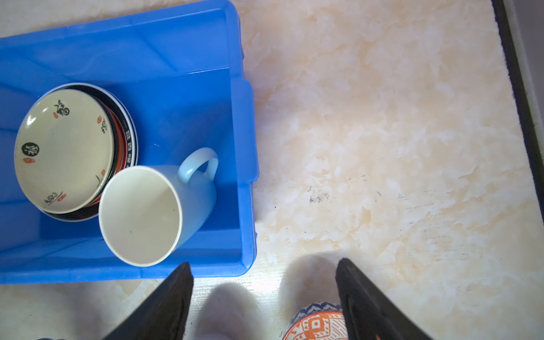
<question>Would the light-blue mug survive a crop that discards everything to the right of the gripper?</question>
<answer>yes</answer>
<question>With x growing to the right, is centre_x minus the light-blue mug's x greater than zero?</question>
<answer>yes</answer>
